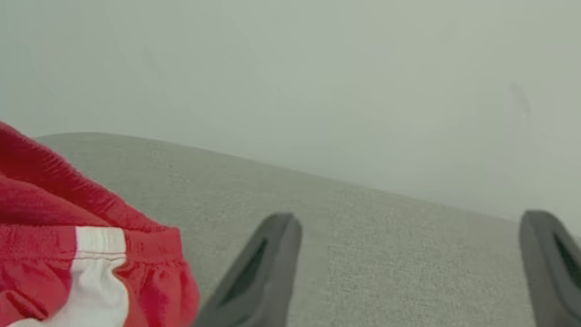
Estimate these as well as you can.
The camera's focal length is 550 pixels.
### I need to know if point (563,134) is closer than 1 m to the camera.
Yes

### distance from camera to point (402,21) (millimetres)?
589 mm

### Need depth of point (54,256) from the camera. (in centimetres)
25.3 cm

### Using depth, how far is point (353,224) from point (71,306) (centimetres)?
21.0 cm

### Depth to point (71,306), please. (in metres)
0.244 m

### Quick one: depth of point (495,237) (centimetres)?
42.2 cm

